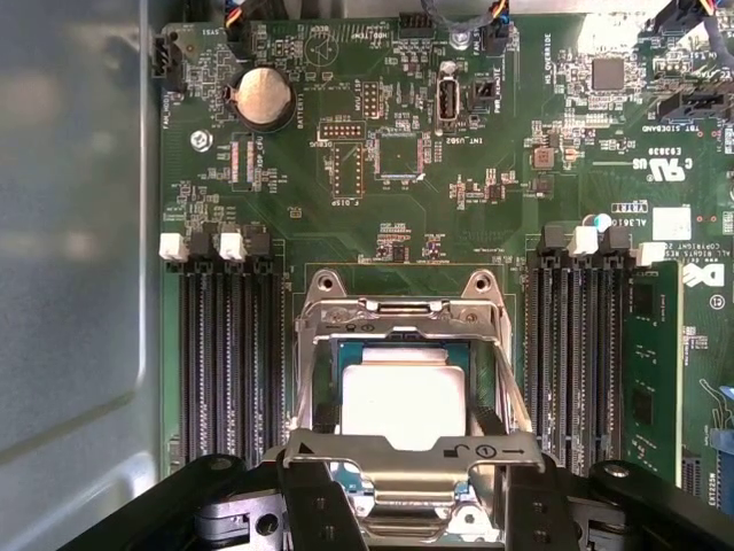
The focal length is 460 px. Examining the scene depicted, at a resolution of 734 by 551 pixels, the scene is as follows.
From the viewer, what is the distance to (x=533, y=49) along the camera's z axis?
16.0cm

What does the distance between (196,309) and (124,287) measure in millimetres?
25

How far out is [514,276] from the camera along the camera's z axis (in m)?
0.160

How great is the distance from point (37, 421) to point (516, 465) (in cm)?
11.9

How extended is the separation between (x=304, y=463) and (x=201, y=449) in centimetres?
7.7

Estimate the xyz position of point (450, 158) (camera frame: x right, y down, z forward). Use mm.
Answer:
(29, -43, 161)

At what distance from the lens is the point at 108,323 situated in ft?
0.463

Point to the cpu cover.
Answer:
[413,451]

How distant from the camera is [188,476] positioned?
9.7 centimetres

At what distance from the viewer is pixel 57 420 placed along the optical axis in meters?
0.120

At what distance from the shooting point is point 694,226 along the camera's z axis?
0.158 m

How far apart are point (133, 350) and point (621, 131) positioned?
0.611 ft

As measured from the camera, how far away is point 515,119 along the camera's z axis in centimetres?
16.0

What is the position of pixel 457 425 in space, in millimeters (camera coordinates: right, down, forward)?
(30, 48, 152)

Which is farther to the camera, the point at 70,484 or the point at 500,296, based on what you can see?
the point at 500,296

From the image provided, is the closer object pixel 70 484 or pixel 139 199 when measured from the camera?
pixel 70 484

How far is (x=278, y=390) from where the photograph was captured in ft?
0.535
